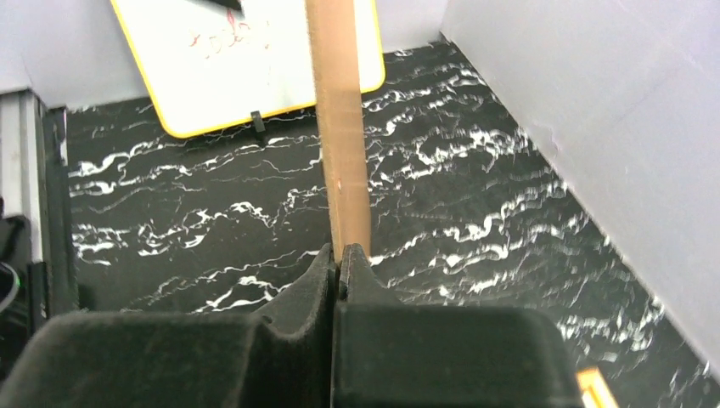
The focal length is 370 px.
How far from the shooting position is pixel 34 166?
49.8cm

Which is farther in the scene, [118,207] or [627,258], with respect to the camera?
[627,258]

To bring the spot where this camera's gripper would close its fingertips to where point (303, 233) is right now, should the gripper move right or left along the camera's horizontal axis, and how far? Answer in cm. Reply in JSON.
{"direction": "left", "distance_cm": 6.9}

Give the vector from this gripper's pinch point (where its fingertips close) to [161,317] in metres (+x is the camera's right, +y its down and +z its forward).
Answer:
(-0.010, -0.008, -0.116)

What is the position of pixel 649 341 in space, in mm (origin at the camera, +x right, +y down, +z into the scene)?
(383, 177, 483)

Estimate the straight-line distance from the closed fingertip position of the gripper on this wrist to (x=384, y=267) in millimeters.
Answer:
345

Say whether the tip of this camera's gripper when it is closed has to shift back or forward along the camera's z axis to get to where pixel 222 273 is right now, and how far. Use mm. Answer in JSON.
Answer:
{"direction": "forward", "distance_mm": 305}

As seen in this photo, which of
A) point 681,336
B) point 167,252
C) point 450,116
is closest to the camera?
point 167,252

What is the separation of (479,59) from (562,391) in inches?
30.42

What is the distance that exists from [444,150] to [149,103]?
47.5 cm

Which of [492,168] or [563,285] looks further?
[492,168]

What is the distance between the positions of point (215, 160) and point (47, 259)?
0.763 ft

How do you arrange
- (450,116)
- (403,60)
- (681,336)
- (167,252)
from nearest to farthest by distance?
(167,252)
(681,336)
(450,116)
(403,60)

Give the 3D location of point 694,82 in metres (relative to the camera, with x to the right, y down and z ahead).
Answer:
(0.382, -0.143, 0.417)

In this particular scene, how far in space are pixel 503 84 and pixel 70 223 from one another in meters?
0.706

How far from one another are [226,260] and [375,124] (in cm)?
31.8

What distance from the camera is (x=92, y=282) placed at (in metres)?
0.429

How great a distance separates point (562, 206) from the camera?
57.7cm

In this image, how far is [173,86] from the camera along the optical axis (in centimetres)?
49.8

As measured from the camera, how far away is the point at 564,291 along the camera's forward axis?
19.77 inches

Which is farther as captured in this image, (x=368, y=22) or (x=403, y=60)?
(x=403, y=60)

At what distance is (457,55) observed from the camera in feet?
2.410

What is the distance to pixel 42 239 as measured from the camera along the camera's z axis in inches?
17.69

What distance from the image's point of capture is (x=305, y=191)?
20.85 inches

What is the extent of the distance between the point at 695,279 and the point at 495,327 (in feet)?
2.004

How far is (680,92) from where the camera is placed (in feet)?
1.416

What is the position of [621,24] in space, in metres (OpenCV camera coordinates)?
(0.335, -0.236, 0.468)
